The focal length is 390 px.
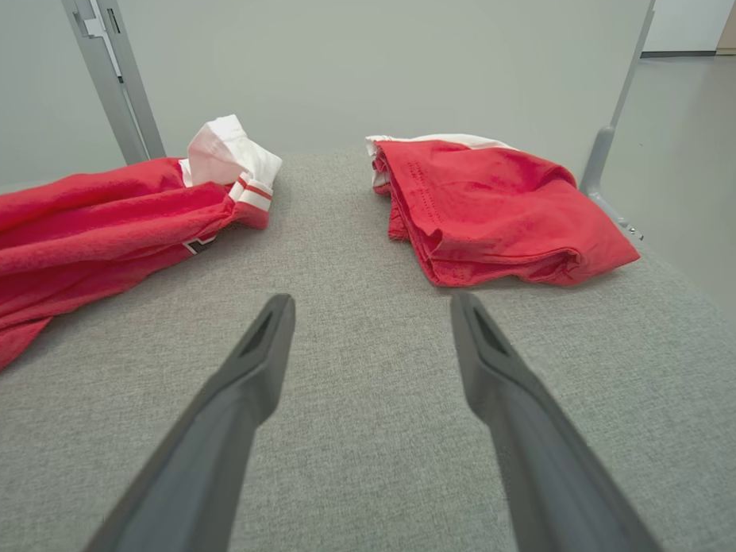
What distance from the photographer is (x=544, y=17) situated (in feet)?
2.385

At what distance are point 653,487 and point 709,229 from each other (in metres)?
1.175

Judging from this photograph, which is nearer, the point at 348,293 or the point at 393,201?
the point at 348,293

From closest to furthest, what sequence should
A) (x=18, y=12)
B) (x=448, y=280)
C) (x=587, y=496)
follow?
(x=587, y=496), (x=448, y=280), (x=18, y=12)

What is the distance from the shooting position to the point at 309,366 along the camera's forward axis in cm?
20.8

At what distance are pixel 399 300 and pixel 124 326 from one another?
16.6cm

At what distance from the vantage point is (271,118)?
0.729 metres

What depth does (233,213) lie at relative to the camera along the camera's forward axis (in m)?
0.265

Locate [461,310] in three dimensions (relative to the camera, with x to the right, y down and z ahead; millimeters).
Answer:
(23, 8, 97)

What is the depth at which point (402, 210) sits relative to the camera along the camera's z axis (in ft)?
0.903

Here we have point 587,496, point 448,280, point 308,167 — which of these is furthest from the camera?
point 308,167

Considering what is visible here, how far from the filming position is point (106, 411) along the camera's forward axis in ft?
0.607

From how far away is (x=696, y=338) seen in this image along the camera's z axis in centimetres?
23.6

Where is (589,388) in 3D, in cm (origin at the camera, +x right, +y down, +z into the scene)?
(11.6, 5.9, 20.6)

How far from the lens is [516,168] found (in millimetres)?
306

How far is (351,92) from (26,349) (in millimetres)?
672

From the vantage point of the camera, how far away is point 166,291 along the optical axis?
24.6 centimetres

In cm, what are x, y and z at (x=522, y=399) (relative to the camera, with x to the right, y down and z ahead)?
(2.8, 2.3, 7.3)

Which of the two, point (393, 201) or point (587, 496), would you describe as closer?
point (587, 496)

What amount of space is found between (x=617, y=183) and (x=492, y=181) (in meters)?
1.214

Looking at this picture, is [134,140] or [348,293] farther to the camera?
[134,140]

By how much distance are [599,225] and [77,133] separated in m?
0.808
